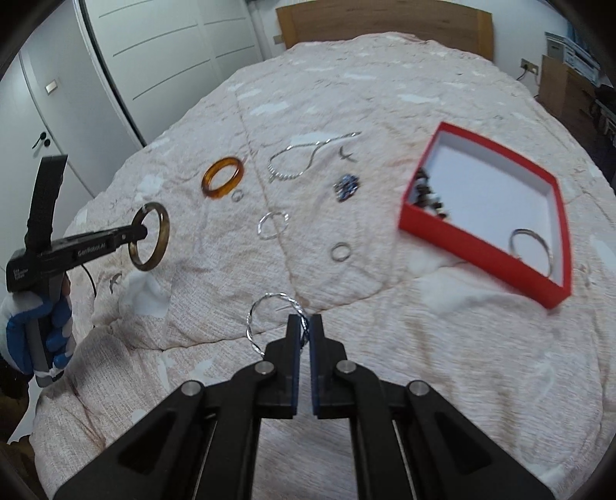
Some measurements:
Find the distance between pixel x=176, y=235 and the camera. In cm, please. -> 30.1 centimeters
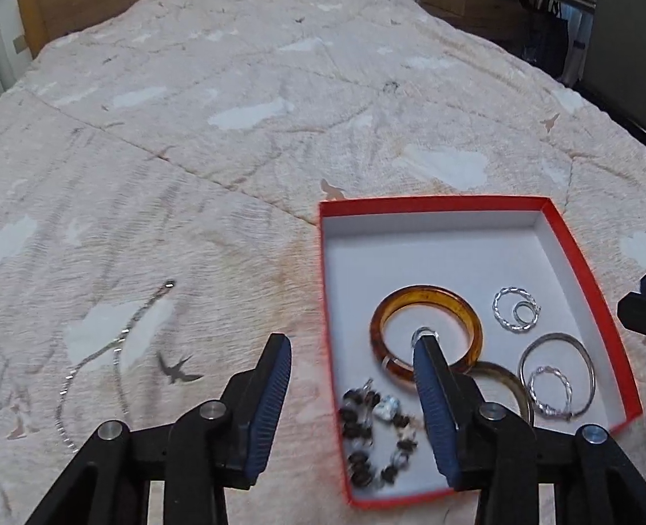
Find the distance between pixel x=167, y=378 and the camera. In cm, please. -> 21.5 centimeters
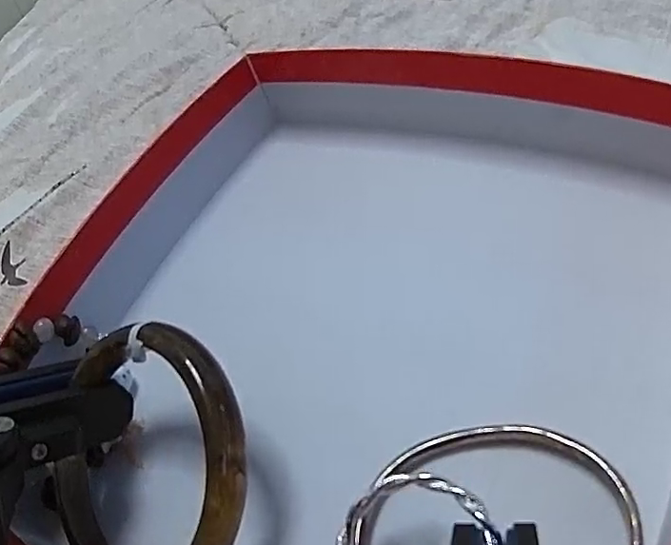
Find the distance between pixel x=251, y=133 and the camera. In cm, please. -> 26.0 centimeters
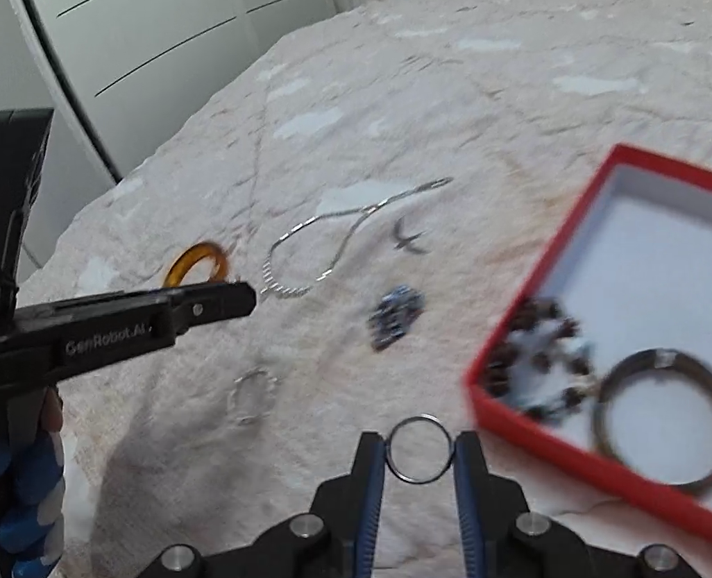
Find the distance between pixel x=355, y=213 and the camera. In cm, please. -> 33.5 centimeters
